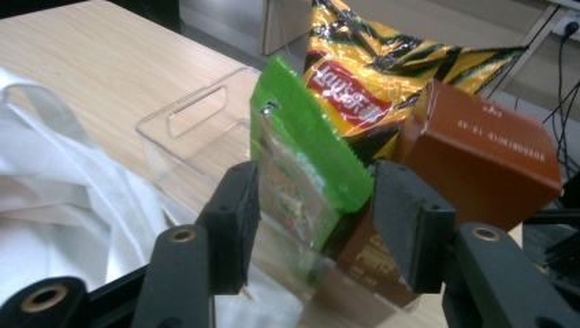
Q1. Which is at less depth: the spot at column 353, row 145 or the spot at column 281, row 22?
A1. spot at column 353, row 145

Q2. distance camera the brown box at column 479, row 155
(in cm) Digits only.
A2. 10.9

Q3. Which one's further back, the spot at column 52, row 120 or the green snack packet at column 301, row 170?
A3. spot at column 52, row 120

Q4. Depth to the spot at column 393, row 74, please. (in cm) Digits only.
A4. 20.6

Q5. Quick one: the spot at column 411, row 47 nearer the lens than the spot at column 409, row 28?
A5. yes

